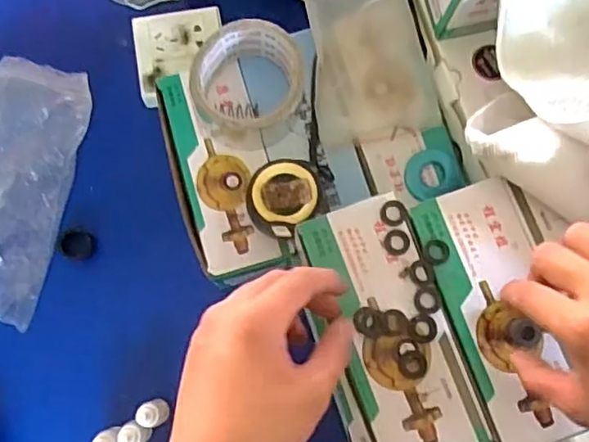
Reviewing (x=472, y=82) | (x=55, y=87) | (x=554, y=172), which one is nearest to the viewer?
(x=554, y=172)

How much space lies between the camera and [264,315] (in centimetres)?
32.9

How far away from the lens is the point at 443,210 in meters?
0.438

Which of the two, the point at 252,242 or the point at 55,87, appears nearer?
the point at 252,242

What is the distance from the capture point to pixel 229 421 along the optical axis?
1.018 feet

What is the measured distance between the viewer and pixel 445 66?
0.508m

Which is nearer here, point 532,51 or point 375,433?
point 375,433

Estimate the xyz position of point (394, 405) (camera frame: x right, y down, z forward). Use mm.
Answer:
(66, 121, 411)

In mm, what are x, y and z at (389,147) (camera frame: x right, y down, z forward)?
(80, -62, 528)

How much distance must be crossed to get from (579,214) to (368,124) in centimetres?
18.9

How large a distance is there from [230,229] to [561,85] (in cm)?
27.0

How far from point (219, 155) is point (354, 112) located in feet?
0.397

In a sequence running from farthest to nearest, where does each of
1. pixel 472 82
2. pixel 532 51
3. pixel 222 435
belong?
pixel 472 82
pixel 532 51
pixel 222 435

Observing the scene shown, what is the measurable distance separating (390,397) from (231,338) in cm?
14.3

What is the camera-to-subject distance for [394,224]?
0.435m

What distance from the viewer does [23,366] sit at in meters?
0.564

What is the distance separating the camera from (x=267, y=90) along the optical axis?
1.785 ft

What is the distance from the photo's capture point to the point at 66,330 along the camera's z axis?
57.9 centimetres

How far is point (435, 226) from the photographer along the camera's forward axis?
1.429 ft

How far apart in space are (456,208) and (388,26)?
0.573 ft

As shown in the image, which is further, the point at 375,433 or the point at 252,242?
the point at 252,242

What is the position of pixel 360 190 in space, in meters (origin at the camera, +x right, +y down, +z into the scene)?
(0.055, -0.026, 0.525)

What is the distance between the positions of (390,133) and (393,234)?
5.00 inches
